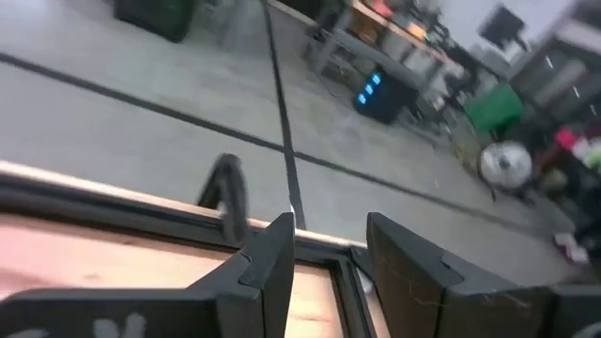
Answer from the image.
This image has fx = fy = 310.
Operator: Say how far the spot at pixel <153, 109> is from the spot at pixel <461, 82>. Answer in m.
Robot: 3.83 m
Operator: Say how far the spot at pixel <403, 299> is from the spot at pixel <422, 53>. Answer in m.
Robot: 3.70 m
Operator: Say how far the spot at pixel <168, 226> is from the spot at pixel <100, 172>. Answer in m.
Robot: 1.22 m
Operator: For this image, determine the depth of the spot at pixel <439, 230>. Answer in m.
Robot: 2.26 m
